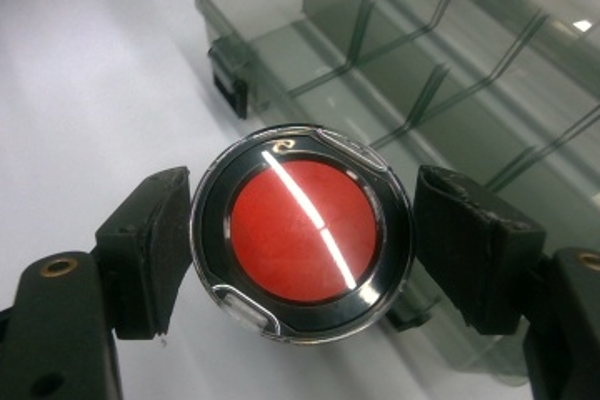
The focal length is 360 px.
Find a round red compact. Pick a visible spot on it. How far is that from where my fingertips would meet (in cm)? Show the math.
Where the fingertips would meet: pixel (304, 221), depth ≈ 11.2 cm
Round red compact: pixel (302, 225), depth ≈ 9.0 cm
Forward = object depth − fingertip depth = 9.0 − 11.2 = -2.2 cm
Right of the fingertips ≈ -0.2 cm
Down from the fingertips ≈ 0.0 cm
Distance = √(forward² + right² + down²) = √((-2.2)² + (-0.2)² + 0.0²) = 2.2 cm
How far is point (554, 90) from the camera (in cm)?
17.8
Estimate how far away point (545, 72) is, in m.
0.178
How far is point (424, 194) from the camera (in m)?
0.089
